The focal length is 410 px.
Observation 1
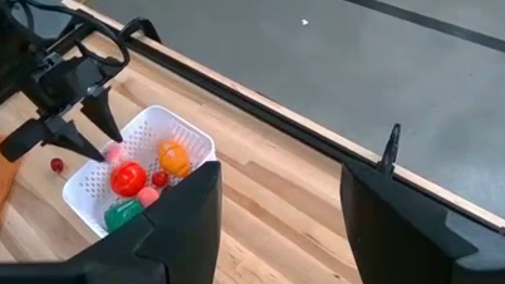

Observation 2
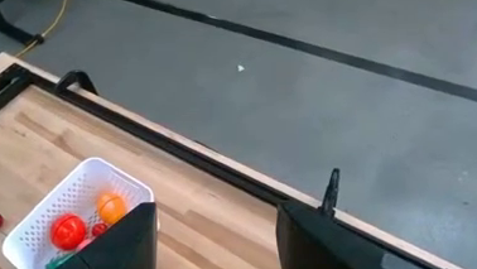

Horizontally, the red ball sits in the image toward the left.
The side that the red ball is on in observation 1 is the left.
